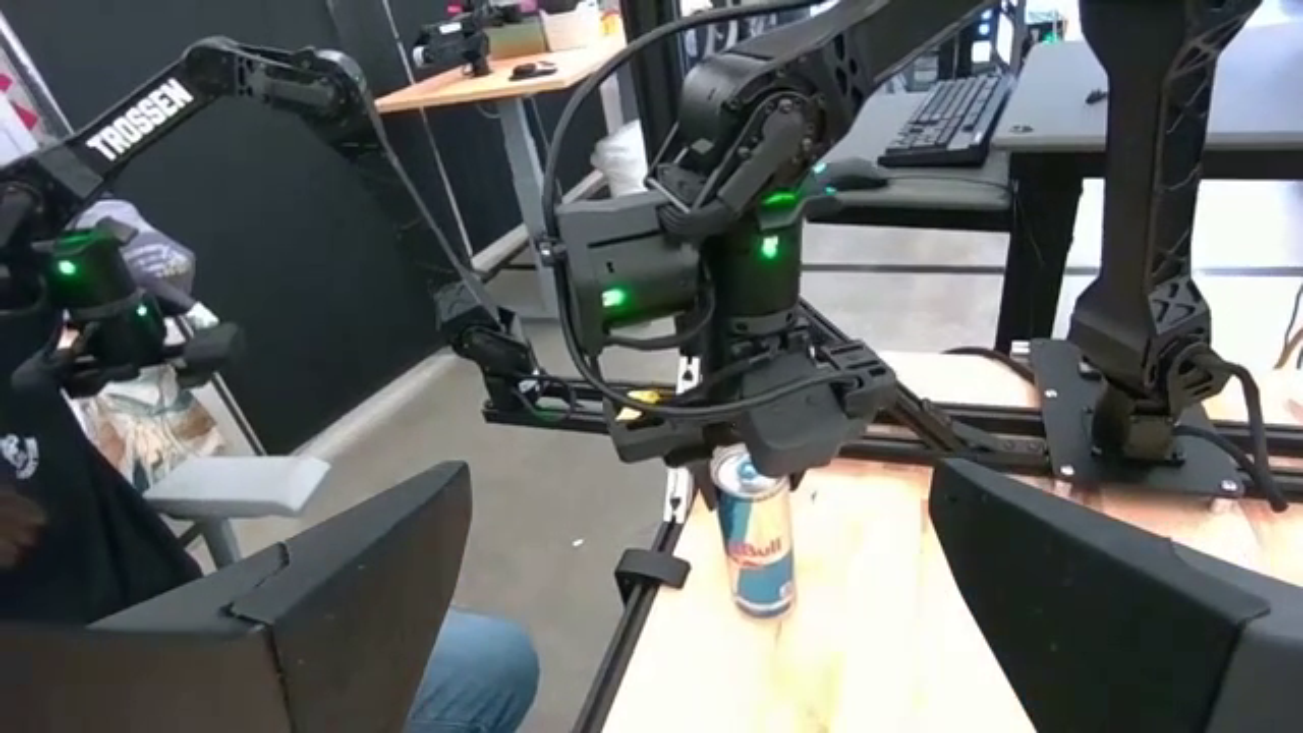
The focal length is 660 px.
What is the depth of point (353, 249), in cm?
234.4
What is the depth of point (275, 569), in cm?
6.7
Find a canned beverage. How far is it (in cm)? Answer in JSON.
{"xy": [754, 495], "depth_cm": 44.3}
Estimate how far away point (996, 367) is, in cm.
70.1
